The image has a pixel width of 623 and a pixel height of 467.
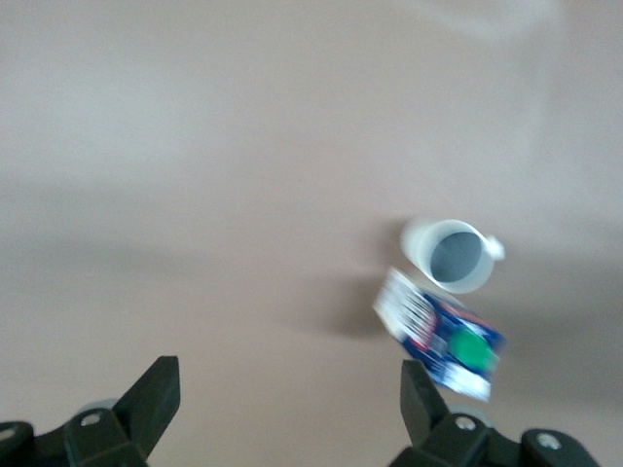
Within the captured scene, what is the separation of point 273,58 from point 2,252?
46.8 cm

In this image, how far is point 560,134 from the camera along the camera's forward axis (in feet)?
1.764

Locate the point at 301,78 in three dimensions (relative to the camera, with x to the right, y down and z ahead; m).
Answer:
(-0.018, -0.217, 0.512)

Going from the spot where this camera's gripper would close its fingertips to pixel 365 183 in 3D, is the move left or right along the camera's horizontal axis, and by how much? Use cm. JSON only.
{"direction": "right", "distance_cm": 8.3}

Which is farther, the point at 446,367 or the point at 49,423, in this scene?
the point at 49,423

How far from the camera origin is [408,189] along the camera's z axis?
21.29 inches

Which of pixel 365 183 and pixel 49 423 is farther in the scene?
pixel 49 423

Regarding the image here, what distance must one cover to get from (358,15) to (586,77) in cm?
33.3

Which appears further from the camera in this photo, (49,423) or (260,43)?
(49,423)

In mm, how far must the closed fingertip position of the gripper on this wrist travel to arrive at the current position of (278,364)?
430

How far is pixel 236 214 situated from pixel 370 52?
0.290m

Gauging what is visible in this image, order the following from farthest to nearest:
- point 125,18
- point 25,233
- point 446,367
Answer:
point 25,233
point 125,18
point 446,367

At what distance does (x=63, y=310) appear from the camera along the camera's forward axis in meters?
0.547

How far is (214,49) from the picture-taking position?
1.647ft

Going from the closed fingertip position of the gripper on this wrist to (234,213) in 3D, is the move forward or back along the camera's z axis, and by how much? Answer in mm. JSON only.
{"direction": "forward", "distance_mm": 371}

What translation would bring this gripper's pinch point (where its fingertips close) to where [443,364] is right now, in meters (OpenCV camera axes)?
(0.132, 0.057, 0.189)

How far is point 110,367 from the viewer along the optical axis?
0.562 metres

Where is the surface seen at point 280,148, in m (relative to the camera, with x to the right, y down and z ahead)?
(-0.047, -0.124, 0.525)

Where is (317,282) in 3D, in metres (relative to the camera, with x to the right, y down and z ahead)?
(0.005, 0.066, 0.555)

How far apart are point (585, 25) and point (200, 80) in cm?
53.4

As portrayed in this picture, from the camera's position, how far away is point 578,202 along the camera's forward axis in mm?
553

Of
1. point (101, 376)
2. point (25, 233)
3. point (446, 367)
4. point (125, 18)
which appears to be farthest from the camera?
point (101, 376)

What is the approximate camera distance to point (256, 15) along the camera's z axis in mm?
498

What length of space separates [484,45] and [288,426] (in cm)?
62.9

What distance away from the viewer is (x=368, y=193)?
539 millimetres

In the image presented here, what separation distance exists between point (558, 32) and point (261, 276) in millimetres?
537

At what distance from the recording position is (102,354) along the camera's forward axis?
0.559m
